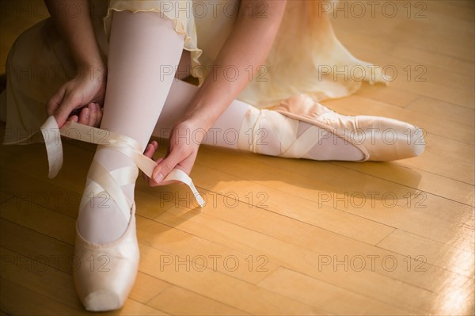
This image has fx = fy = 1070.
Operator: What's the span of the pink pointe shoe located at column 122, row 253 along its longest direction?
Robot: I'd say 22.4 cm.
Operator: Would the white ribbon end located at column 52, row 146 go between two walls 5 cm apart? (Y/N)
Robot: Y.
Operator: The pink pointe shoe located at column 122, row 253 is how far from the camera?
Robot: Approximately 132.4 cm.
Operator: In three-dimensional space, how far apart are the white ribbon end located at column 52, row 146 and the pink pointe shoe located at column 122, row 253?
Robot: 21.8 cm
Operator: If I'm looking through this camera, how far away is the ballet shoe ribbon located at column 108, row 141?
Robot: The ballet shoe ribbon located at column 108, row 141 sits about 139.3 cm away.
